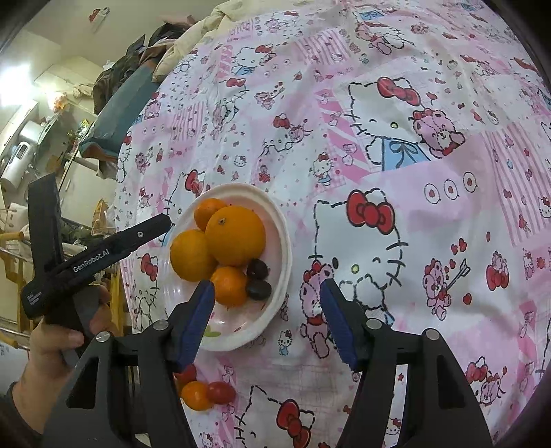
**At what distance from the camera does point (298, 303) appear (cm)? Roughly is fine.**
18

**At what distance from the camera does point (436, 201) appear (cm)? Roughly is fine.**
13

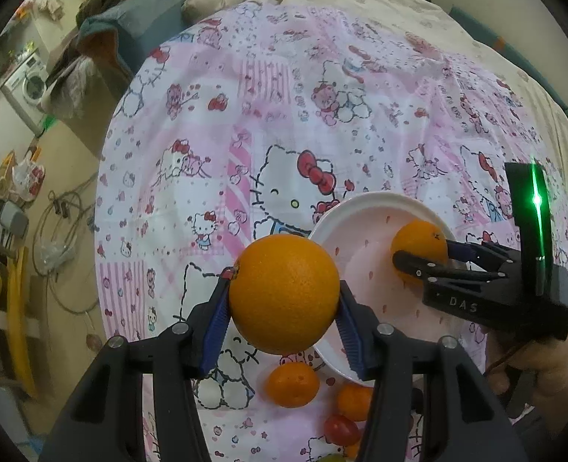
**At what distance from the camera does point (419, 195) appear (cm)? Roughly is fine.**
25

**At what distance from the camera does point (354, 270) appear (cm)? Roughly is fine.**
22

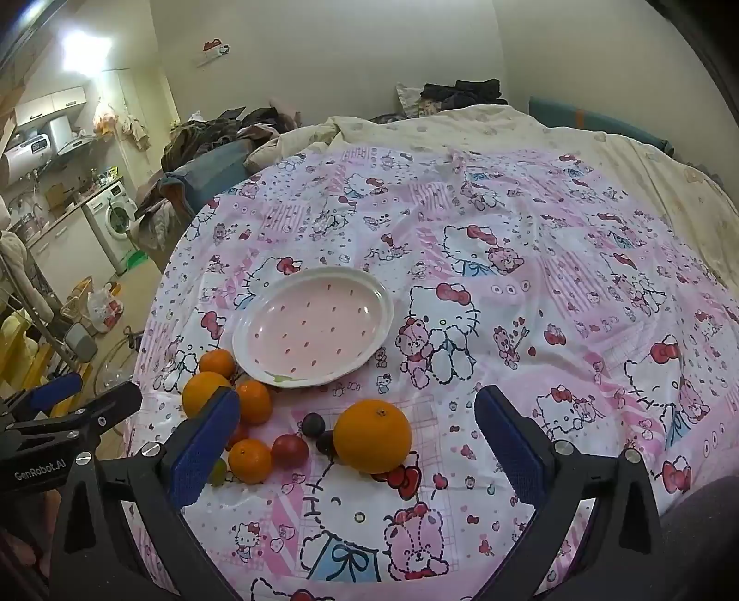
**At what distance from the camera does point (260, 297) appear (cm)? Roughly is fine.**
38

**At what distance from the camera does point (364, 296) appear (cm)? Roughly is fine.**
37

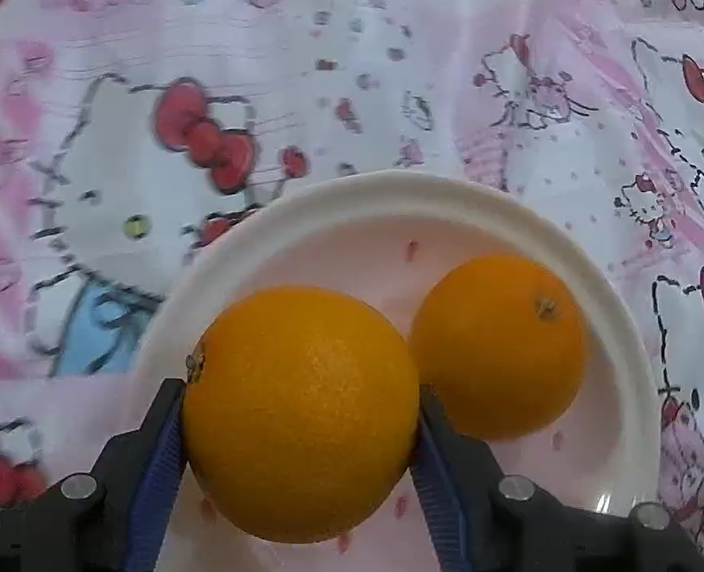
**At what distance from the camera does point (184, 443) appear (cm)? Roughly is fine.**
10

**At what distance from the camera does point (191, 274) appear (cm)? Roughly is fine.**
15

